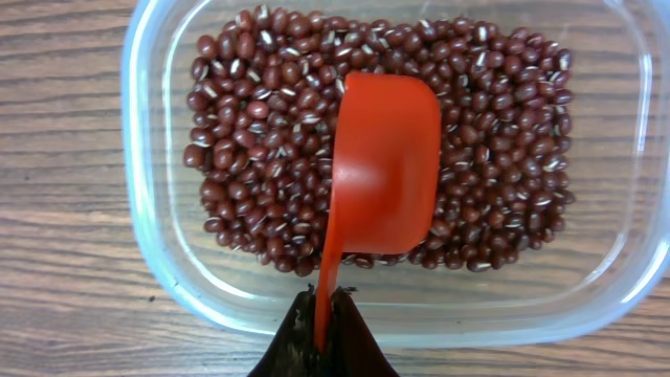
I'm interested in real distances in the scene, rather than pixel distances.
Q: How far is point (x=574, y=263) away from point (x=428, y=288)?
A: ~75 mm
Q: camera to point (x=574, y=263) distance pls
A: ~172 mm
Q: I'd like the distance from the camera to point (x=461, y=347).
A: ~176 mm
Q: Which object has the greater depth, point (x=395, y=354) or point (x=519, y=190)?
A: point (x=395, y=354)
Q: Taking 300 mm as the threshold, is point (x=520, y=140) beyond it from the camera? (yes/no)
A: no
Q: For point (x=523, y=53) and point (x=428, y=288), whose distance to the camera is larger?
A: point (x=428, y=288)
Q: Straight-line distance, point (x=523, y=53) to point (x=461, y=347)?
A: ~142 mm
